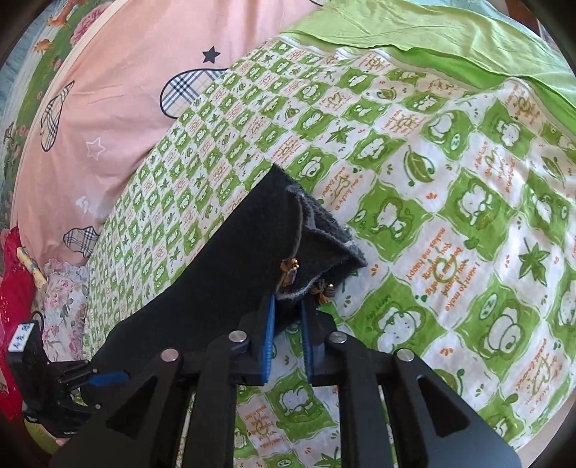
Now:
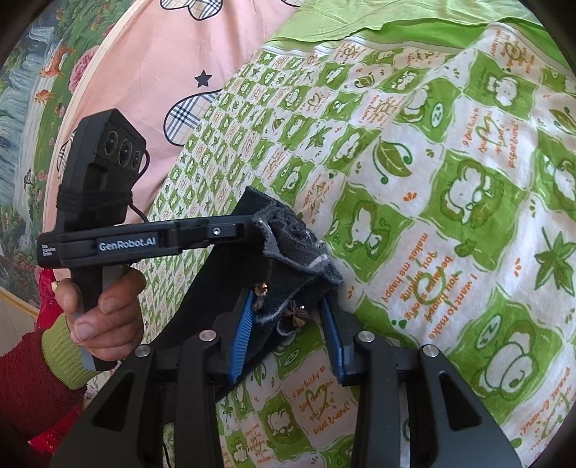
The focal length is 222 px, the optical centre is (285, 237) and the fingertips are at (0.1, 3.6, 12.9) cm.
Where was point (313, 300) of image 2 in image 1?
[340, 279]
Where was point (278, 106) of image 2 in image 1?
[293, 96]
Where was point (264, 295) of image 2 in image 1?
[295, 271]
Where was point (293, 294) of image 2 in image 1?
[323, 273]
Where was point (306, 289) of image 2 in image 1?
[335, 269]
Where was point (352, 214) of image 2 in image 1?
[379, 207]
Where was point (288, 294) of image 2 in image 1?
[319, 272]
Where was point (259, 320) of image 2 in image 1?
[288, 296]
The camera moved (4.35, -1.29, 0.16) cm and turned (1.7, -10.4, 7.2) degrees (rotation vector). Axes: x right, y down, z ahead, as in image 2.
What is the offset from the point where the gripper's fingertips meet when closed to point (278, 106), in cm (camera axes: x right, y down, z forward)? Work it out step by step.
In image 1: (293, 96)
Lens distortion: significant, but it mostly cancels in the depth
With the camera's turn undone = (293, 96) rotated by (-1.7, 10.4, -7.2) degrees = (316, 101)
Shift in x = 316 - 278 = 38 px
Pixels from centre = 316 - 285 = 31 px
Depth = (focal length · move right - pixels from centre · move ahead) / shift = (222 · 4.35 - 31 · 0.16) / 38 = (965.7 - 4.96) / 38 = 960.74 / 38 = 25.3 cm
Right of the camera ≈ -1.0 cm
Down from the camera ≈ -17.0 cm
From the fingertips = (right, down, depth) - fingertips = (-1.0, -17.0, 25.3) - (0.1, 3.6, 12.9) = (-1.1, -20.6, 12.4) cm
Is that point where the fingertips would close? no
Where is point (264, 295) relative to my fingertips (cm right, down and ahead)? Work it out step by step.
In image 1: (295, 271)
Lens distortion: small
With the camera's turn undone = (295, 271) rotated by (-1.7, 10.4, -7.2) degrees = (341, 275)
Shift in x = 341 - 264 = 77 px
Pixels from centre = 341 - 285 = 56 px
Depth = (focal length · move right - pixels from centre · move ahead) / shift = (222 · 4.35 - 56 · 0.16) / 77 = (965.7 - 8.96) / 77 = 956.74 / 77 = 12.4 cm
Right of the camera ≈ -1.2 cm
Down from the camera ≈ 3.4 cm
From the fingertips = (right, down, depth) - fingertips = (-1.2, 3.4, 12.4) - (0.1, 3.6, 12.9) = (-1.3, -0.2, -0.5) cm
Is that point where the fingertips would close? yes
